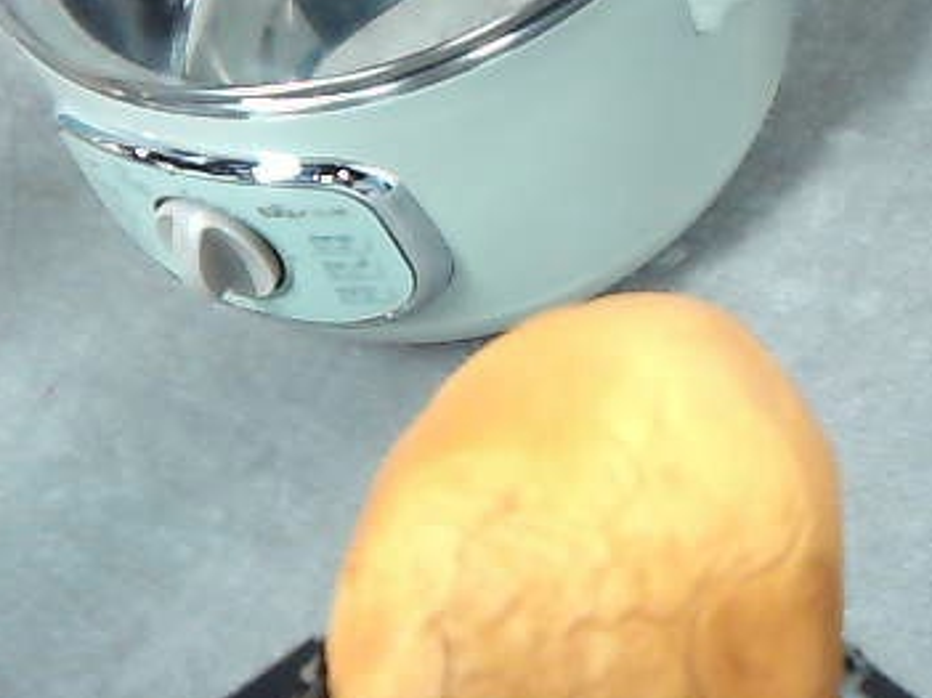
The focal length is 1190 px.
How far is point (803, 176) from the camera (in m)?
0.429
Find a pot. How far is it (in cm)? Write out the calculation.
Pixel: (516, 176)
Opposite edges: (41, 72), (781, 72)
Size in pixels = 781 − 41 = 740 px
True size ≈ 22.2 cm
Depth = focal length × true size ÷ size in pixels = 1190 × 22.2 ÷ 740 = 35.7 cm
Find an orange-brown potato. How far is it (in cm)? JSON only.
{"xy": [582, 601], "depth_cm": 9.7}
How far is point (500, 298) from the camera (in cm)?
38.0
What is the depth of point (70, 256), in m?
0.474
